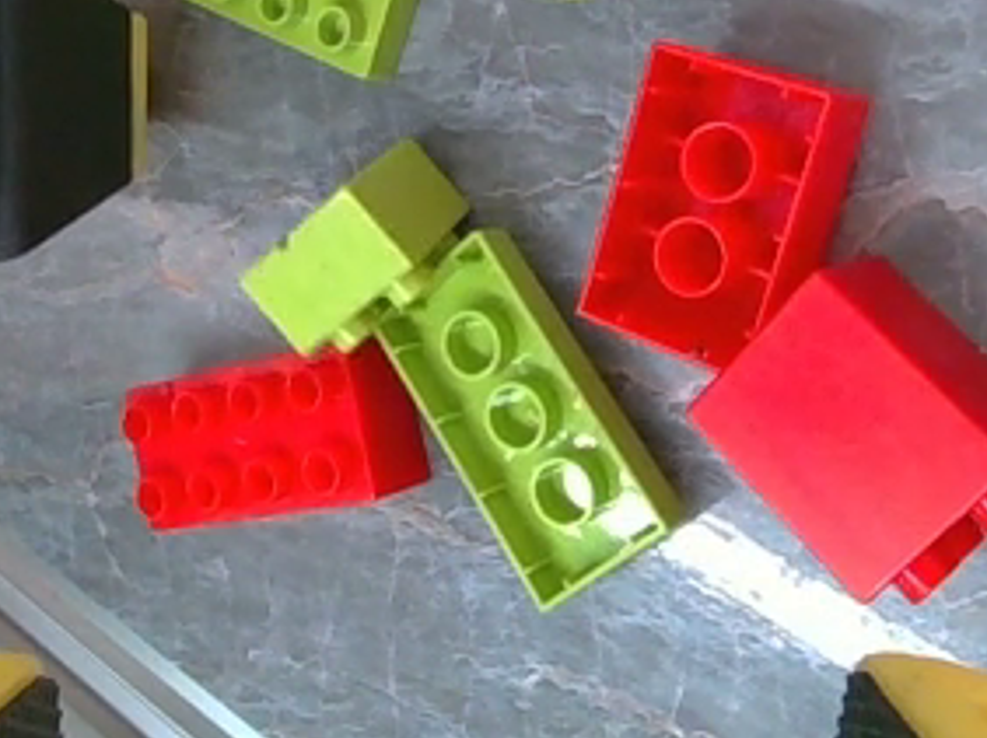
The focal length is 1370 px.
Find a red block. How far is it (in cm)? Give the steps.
Position in the image: (873, 424)
Edges: (769, 323), (985, 538)
Size in pixels = √((985 − 769)² + (538 − 323)²) = 305 px
Physical size ≈ 4.4 cm
Depth = focal length × physical size ÷ size in pixels = 1370 × 4.4 ÷ 305 = 19.8 cm
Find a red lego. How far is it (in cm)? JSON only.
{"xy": [274, 438], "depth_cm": 27.6}
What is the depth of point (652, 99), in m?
0.222
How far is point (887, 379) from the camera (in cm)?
19.3
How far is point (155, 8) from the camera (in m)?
0.316
